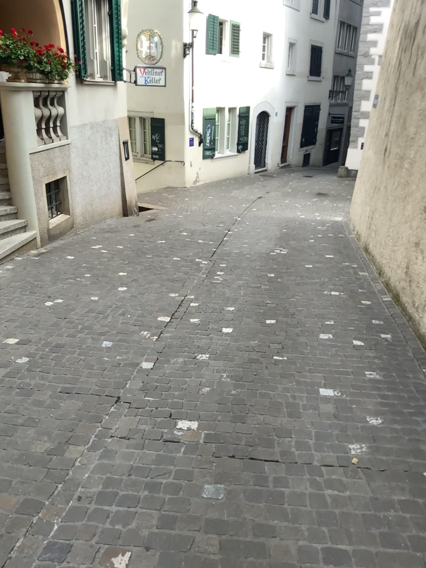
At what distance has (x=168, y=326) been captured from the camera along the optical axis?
14.0 ft

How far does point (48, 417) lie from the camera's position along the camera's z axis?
277cm

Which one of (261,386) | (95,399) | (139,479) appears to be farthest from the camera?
(261,386)

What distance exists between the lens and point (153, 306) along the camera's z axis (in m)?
4.73

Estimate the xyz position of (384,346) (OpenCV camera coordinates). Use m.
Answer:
(1.46, 0.58, 4.00)

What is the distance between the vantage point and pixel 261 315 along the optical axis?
4.66m

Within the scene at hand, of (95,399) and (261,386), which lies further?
(261,386)

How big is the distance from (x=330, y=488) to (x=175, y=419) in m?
0.97

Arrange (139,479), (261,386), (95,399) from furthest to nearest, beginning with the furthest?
(261,386), (95,399), (139,479)

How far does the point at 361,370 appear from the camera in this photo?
3.51 meters

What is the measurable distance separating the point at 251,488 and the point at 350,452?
24.6 inches

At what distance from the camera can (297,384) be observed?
328 cm

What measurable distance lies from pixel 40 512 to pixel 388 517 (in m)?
1.52

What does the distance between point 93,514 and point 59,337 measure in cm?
206

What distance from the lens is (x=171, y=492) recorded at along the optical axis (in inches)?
86.0

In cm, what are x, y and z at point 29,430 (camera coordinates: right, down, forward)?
(-103, 85, 263)

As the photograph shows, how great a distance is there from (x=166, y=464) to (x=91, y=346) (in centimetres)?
160

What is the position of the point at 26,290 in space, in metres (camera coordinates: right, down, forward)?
(-1.97, 0.14, 4.99)

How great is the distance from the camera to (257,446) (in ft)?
8.36

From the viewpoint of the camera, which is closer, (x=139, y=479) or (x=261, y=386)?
(x=139, y=479)

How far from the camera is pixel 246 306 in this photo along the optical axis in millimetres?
4875

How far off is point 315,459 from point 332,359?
136 centimetres
